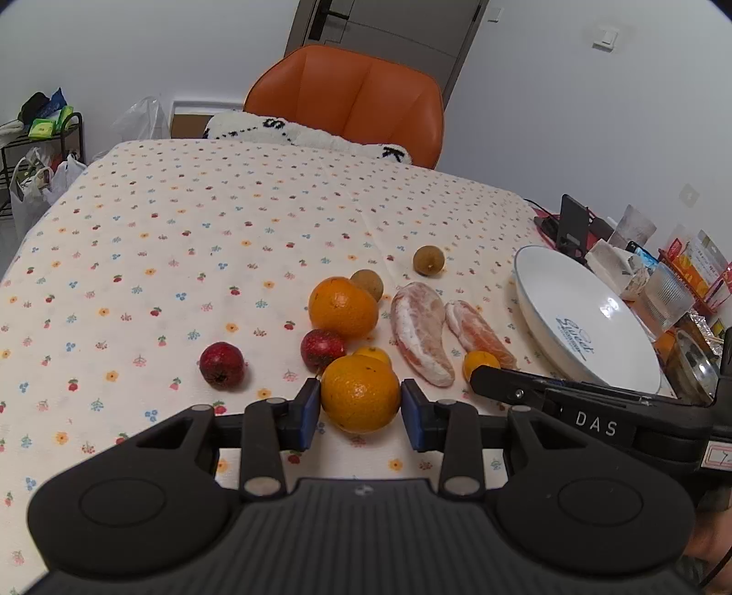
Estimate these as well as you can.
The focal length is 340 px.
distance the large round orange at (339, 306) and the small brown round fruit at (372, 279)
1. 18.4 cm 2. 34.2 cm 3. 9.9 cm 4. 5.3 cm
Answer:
4. 5.3 cm
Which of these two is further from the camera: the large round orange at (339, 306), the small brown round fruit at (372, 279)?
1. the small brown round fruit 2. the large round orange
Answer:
1. the small brown round fruit
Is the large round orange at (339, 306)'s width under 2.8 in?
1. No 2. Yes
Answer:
2. Yes
